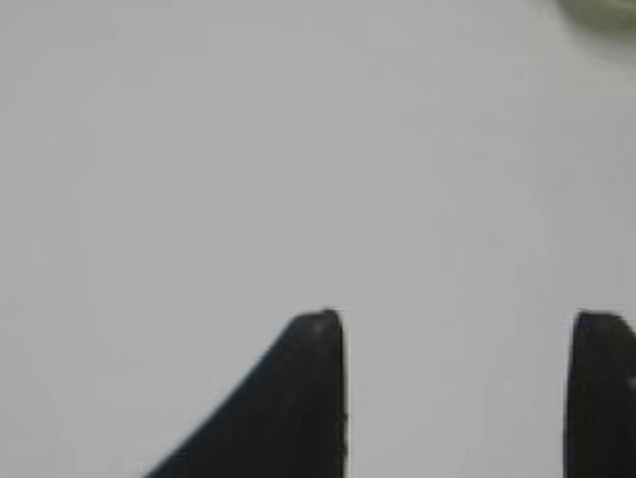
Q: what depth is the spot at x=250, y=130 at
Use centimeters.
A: 46.7 centimeters from the camera.
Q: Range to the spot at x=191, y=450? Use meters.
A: Roughly 0.091 meters.
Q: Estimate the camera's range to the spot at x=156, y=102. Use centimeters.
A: The camera is 47.8 centimeters from the spot at x=156, y=102.
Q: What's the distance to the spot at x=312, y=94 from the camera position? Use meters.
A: 0.481 meters or so.
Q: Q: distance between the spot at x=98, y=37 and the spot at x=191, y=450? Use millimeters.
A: Roughly 442 millimeters in a straight line.
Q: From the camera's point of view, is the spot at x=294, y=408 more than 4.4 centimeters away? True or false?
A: true
